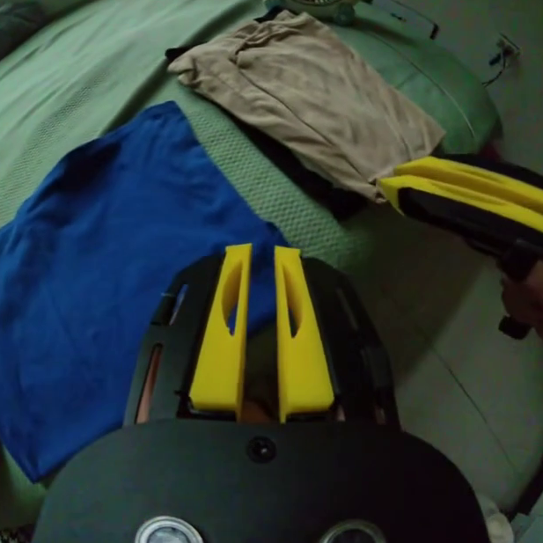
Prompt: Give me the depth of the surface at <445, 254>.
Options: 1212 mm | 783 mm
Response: 1212 mm

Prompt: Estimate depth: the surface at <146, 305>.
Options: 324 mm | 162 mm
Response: 324 mm

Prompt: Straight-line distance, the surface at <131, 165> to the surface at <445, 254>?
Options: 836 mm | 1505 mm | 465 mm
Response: 1505 mm

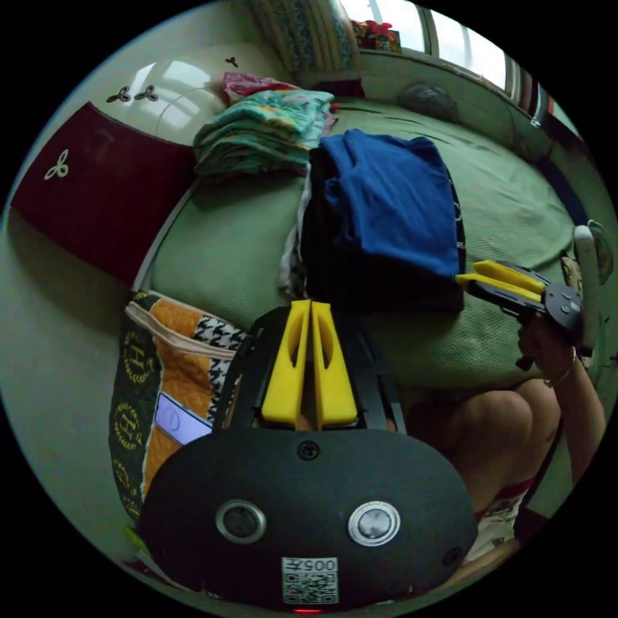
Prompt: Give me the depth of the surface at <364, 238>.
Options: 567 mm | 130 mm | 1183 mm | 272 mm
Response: 272 mm

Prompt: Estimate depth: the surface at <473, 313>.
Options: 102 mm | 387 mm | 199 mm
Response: 387 mm

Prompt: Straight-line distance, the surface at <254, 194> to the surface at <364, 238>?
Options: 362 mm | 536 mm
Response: 536 mm

